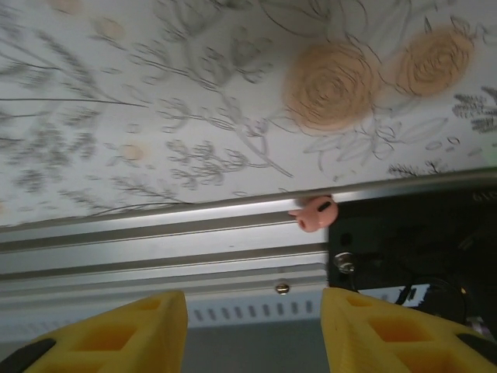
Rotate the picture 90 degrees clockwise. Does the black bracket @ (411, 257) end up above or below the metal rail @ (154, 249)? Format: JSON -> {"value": "below"}
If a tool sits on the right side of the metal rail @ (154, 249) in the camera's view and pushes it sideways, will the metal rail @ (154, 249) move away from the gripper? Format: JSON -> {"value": "yes"}
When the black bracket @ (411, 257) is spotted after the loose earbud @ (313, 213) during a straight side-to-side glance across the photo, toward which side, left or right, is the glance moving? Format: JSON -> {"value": "right"}
